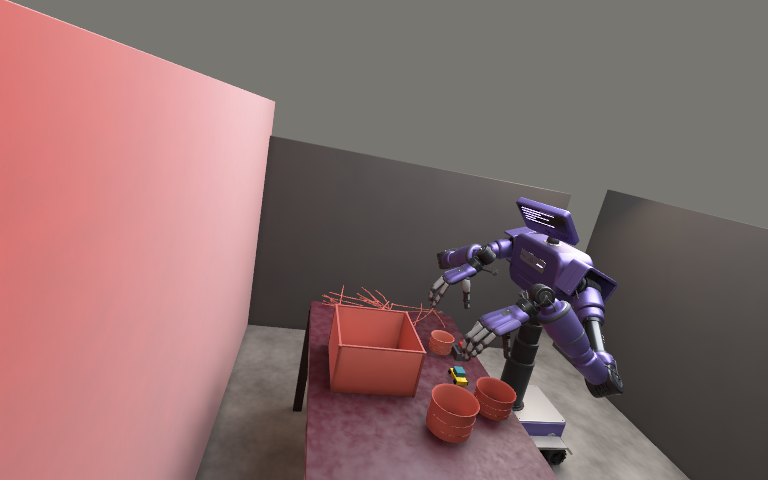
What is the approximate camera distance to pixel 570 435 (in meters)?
2.796

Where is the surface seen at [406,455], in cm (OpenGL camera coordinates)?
(7.9, -75.3, -135.9)

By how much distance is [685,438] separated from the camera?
2674mm

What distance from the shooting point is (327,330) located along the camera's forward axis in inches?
81.08

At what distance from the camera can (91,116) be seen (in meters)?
0.582

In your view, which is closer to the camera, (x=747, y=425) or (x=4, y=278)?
(x=4, y=278)

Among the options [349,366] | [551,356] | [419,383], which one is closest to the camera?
[349,366]

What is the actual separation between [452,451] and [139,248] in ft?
4.035

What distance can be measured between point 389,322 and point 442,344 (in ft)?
1.036

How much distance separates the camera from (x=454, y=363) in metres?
1.998

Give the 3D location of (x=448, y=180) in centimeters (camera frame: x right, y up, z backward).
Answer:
(53.9, 49.7, -324.9)

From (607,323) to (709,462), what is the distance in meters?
1.187

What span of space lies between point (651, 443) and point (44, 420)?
3625 mm

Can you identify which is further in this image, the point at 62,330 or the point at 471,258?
the point at 471,258

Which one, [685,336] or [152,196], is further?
[685,336]

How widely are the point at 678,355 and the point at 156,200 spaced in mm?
3393

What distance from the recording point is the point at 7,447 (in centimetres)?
50.4

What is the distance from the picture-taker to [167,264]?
102.6cm

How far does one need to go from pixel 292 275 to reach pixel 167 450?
2.011 metres

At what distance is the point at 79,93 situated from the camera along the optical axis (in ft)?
1.786

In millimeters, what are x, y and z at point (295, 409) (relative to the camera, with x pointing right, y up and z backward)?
(-563, -1079, -2476)

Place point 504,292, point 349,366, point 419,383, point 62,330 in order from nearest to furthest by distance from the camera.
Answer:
point 62,330 < point 349,366 < point 419,383 < point 504,292

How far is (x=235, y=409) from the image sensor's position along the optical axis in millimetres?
2398
